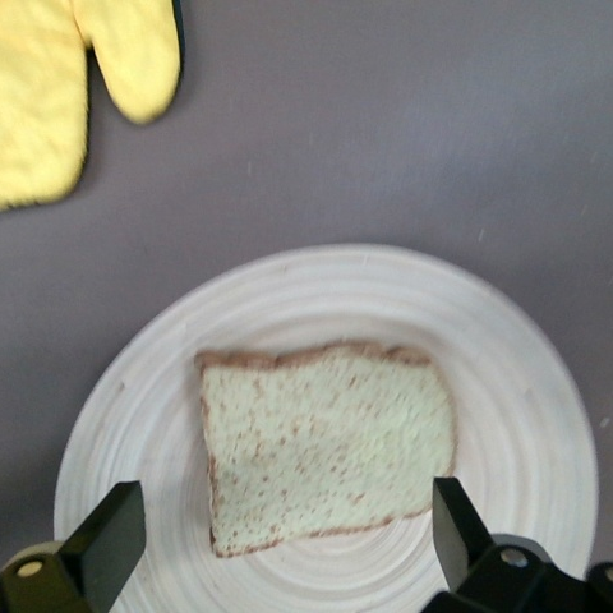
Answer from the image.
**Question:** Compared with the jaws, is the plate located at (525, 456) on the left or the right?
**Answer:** Right

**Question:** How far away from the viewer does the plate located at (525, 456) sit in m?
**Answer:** About 0.296 meters

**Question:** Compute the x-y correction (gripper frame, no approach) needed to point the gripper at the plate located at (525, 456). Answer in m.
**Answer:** Right by 0.134 meters and down by 0.044 meters

